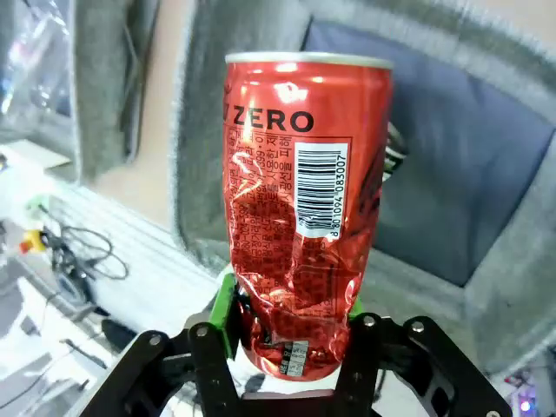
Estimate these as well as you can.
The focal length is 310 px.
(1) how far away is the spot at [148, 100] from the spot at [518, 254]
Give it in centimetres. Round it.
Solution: 37 centimetres
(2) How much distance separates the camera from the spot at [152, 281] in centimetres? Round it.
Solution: 65 centimetres
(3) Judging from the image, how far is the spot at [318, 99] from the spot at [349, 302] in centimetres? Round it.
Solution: 7 centimetres
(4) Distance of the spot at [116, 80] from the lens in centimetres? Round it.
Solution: 24 centimetres
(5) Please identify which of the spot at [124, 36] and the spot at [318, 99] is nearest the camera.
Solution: the spot at [318, 99]
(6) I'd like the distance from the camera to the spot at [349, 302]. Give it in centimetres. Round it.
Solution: 11 centimetres
